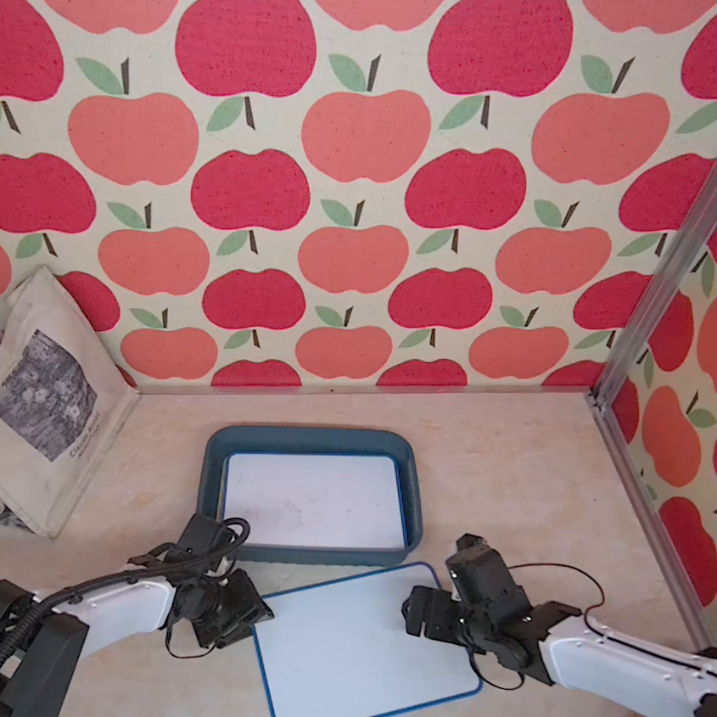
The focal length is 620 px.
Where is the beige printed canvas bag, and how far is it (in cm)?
(27, 430), 104.1 cm
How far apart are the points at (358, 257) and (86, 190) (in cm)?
45.1
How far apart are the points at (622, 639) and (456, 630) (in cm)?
24.3
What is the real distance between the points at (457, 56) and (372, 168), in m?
0.18
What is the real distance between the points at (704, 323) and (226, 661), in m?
0.92
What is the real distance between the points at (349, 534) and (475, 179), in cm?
59.1
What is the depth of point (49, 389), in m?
1.05
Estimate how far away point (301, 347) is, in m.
1.21
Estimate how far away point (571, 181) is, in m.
0.96
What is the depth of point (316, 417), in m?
1.19
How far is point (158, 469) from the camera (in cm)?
111.1
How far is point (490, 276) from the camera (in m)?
1.08
